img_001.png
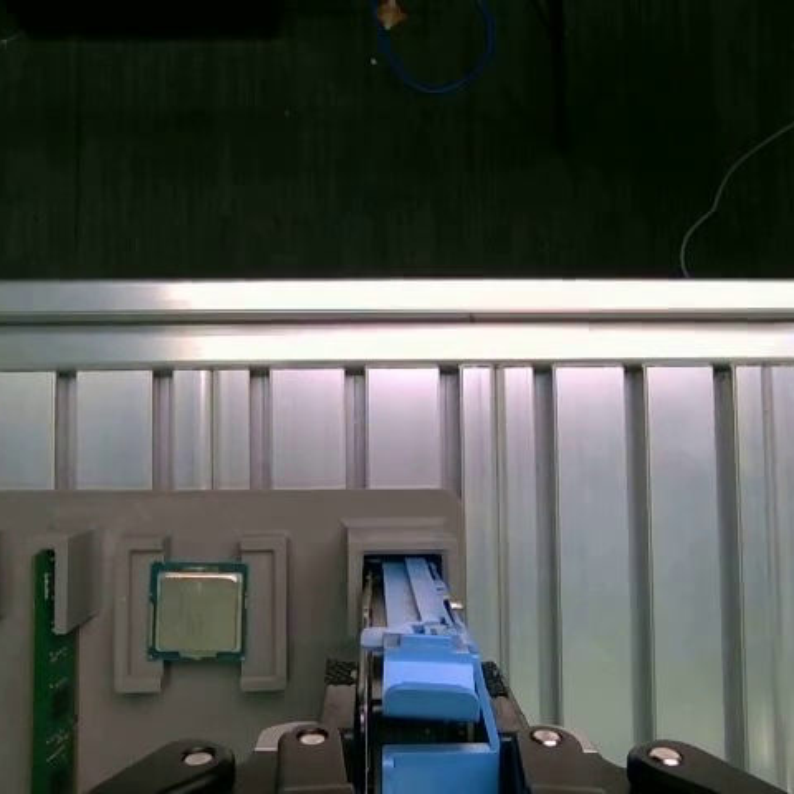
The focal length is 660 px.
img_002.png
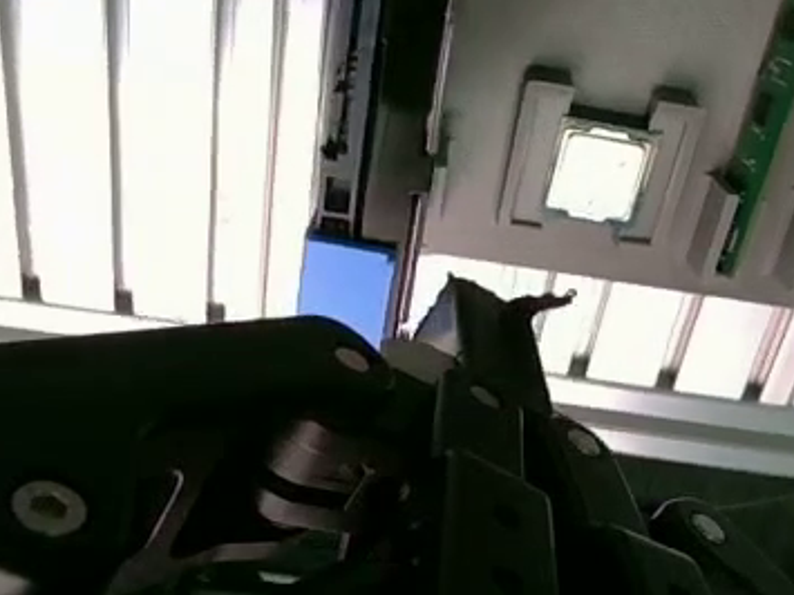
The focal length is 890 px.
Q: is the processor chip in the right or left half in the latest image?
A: Right.
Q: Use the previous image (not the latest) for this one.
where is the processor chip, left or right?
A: Left.
